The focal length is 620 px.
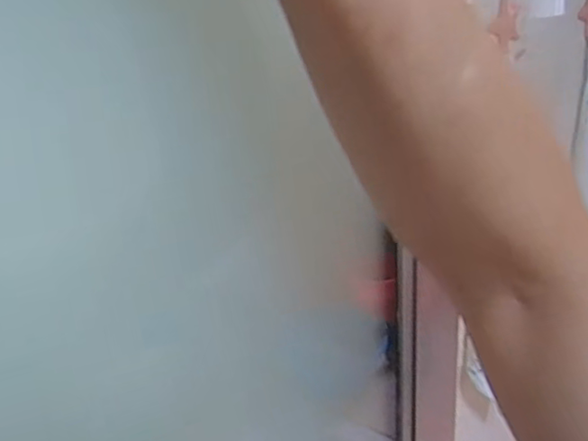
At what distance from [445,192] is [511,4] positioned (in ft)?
1.331

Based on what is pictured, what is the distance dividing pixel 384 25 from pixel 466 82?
36 millimetres

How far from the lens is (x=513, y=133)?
0.222 m

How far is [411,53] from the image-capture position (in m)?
0.207

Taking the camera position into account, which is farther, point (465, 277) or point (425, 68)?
point (465, 277)

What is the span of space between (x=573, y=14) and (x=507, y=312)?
0.561 metres

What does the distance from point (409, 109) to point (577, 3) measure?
0.567m

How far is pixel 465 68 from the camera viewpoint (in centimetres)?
20.9

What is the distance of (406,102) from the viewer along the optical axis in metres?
0.213

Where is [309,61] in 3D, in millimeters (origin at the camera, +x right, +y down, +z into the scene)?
(6, -60, 234)

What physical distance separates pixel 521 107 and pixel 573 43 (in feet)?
1.824

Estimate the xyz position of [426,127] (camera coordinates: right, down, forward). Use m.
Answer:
(0.047, -0.033, 0.216)

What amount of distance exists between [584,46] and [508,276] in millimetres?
557

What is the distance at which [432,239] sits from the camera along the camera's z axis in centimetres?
24.8

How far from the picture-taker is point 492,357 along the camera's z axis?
0.827 ft

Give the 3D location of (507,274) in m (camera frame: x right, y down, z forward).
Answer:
(0.084, 0.021, 0.239)

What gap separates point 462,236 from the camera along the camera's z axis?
23.7cm

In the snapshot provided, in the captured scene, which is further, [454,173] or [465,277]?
[465,277]

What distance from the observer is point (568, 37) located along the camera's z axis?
69.8 centimetres

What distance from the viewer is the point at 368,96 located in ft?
0.720

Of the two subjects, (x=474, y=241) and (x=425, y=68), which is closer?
(x=425, y=68)
